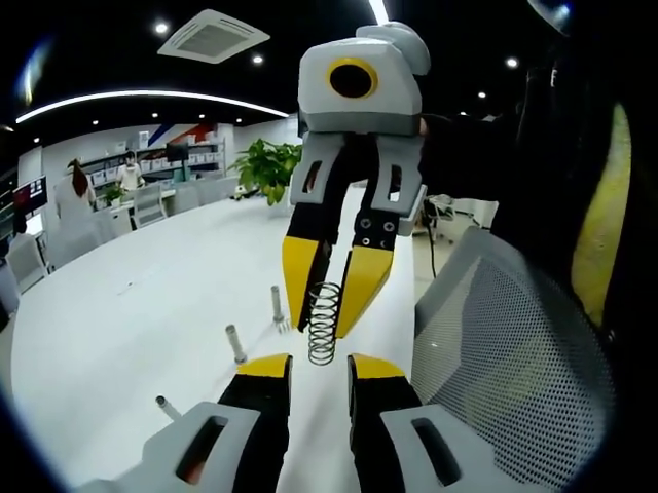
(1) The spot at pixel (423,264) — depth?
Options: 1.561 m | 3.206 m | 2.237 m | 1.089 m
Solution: 2.237 m
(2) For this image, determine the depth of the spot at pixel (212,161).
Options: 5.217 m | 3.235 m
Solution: 5.217 m
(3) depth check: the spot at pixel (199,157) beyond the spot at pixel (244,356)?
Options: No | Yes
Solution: Yes
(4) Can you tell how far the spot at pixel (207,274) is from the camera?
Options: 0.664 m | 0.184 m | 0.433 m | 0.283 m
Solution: 0.433 m
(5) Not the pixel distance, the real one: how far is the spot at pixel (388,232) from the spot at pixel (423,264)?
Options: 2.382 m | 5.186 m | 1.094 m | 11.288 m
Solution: 2.382 m
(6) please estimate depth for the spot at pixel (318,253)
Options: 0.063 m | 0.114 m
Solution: 0.114 m
